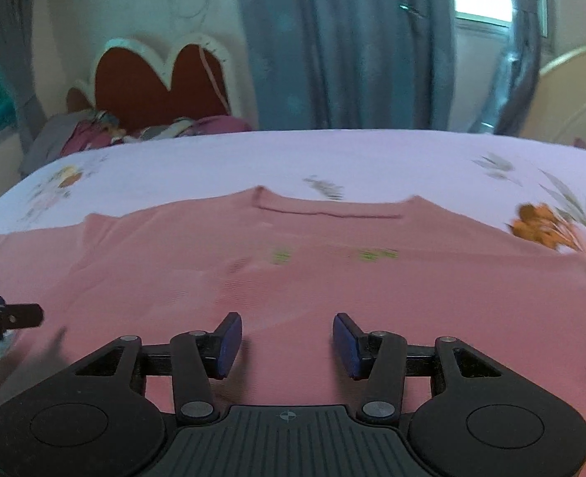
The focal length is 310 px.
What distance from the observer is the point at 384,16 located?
896mm

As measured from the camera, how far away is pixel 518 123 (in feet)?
3.02

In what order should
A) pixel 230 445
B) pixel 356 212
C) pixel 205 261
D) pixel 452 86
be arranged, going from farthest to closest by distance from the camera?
1. pixel 452 86
2. pixel 356 212
3. pixel 205 261
4. pixel 230 445

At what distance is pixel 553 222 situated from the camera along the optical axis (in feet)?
0.80

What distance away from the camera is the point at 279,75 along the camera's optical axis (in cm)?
116.3

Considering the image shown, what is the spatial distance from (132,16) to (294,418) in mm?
1913

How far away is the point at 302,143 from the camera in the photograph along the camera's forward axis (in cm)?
44.2

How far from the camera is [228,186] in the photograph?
1.215 ft

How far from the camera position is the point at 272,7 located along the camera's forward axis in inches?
38.47

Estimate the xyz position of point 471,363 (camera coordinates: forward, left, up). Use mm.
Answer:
(73, -52, -36)

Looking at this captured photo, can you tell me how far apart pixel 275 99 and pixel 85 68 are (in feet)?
4.63

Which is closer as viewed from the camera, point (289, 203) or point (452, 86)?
point (289, 203)

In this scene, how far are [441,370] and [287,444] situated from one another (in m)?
0.05

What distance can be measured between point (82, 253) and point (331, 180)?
0.31 metres

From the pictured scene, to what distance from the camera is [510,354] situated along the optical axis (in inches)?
6.04

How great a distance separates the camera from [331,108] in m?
1.20

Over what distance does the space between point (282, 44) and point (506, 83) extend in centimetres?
90.8

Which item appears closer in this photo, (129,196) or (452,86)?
(129,196)

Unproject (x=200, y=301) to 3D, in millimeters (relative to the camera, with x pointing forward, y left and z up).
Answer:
(227, 71, -49)

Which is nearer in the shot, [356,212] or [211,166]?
[356,212]

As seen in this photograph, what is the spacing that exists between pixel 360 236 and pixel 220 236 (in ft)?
0.43

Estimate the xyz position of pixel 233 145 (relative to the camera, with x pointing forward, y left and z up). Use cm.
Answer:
(48.1, 9.6, 15.2)

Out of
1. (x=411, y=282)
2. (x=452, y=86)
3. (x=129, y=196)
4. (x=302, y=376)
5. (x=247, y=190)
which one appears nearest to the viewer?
(x=302, y=376)
